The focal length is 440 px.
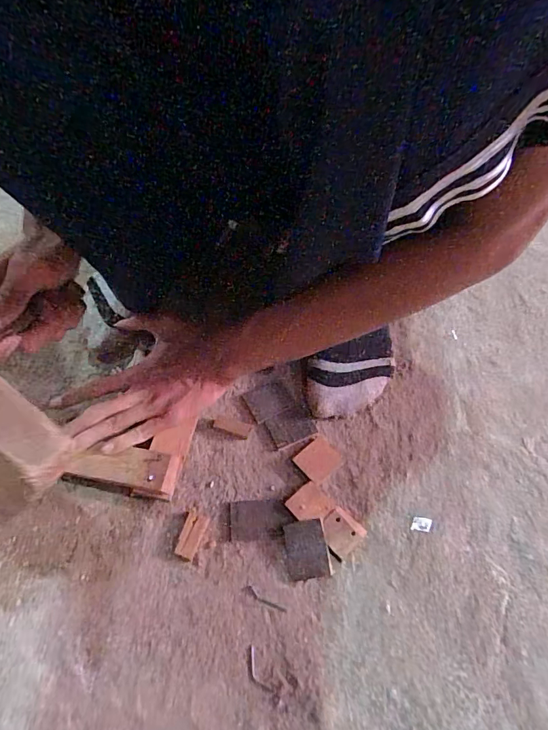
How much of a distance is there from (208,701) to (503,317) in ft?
1.678

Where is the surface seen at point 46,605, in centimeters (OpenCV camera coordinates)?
(-18.6, 19.8, 36.5)

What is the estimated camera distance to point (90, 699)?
0.333 m

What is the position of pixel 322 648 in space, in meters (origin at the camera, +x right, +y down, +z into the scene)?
(0.039, 0.229, 0.359)

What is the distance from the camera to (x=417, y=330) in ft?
1.749

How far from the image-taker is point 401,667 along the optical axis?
351mm

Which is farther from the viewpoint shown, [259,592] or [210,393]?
[210,393]

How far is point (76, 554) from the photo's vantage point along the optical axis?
1.276 ft

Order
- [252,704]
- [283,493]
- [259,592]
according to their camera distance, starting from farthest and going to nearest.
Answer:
1. [283,493]
2. [259,592]
3. [252,704]

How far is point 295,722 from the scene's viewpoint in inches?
13.13

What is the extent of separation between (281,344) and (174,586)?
23.5 cm

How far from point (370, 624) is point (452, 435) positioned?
0.202 meters

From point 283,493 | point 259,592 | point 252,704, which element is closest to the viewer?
point 252,704

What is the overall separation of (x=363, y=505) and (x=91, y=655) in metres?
0.257

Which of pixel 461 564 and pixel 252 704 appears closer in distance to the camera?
pixel 252 704

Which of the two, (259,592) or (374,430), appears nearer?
(259,592)

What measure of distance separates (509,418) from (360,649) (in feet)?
0.917

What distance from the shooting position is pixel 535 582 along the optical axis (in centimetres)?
39.2

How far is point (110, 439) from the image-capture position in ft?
1.354

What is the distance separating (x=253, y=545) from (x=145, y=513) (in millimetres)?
105

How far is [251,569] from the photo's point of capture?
390 millimetres

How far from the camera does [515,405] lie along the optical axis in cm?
48.7

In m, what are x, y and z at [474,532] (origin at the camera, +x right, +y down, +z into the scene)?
(0.188, 0.157, 0.411)
